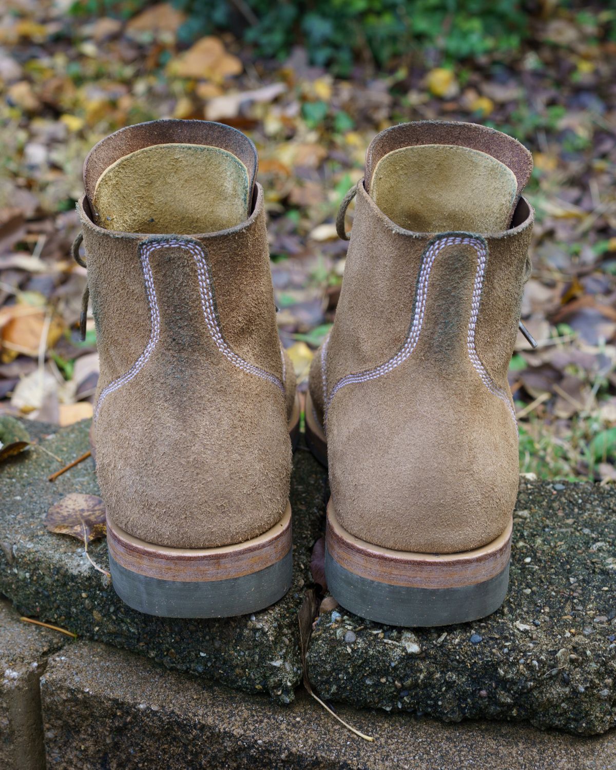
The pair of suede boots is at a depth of 19 inches.
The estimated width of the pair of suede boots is 7 inches.
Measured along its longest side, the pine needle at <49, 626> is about 1 inch.
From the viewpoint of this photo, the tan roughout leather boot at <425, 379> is 18 inches away.
